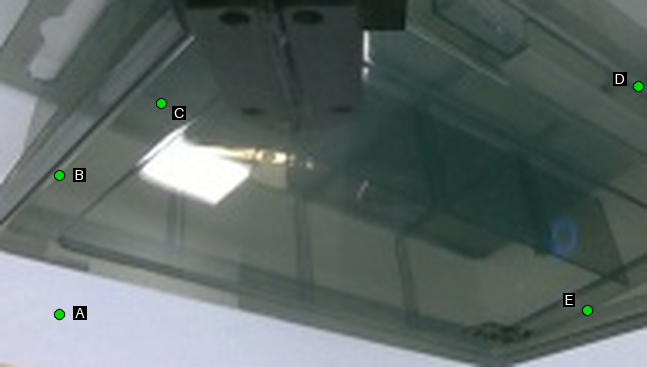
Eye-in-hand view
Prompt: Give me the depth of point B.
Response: I'd say 5.7 in.

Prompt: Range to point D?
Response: 6.6 in from the camera.

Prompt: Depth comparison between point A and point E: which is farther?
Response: Point A, I'd say.

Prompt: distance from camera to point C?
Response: Estimated at 5.4 in.

